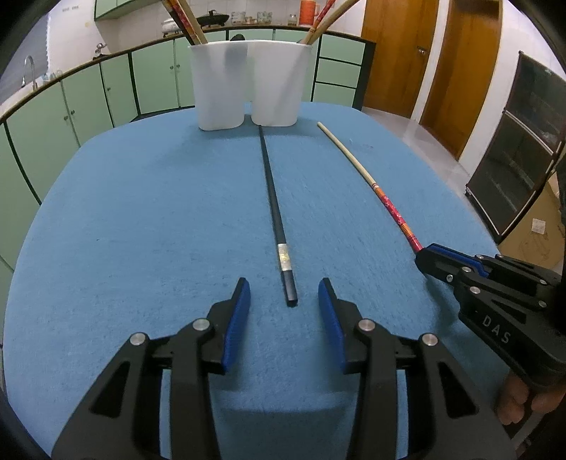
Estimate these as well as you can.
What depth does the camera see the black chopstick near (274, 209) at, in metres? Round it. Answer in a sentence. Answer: From the viewpoint of this photo, the black chopstick near (274, 209) is 0.17m away.
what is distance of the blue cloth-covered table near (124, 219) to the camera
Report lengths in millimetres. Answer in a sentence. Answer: The camera is separated from the blue cloth-covered table near (124, 219) by 154mm.
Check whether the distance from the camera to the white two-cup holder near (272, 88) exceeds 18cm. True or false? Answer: True
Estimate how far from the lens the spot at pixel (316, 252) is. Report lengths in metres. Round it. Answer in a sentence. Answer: The spot at pixel (316, 252) is at a depth of 0.15m.
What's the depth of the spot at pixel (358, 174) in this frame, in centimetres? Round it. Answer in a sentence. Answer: From the lens, the spot at pixel (358, 174) is about 22cm away.
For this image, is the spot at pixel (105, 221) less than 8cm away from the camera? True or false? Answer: False
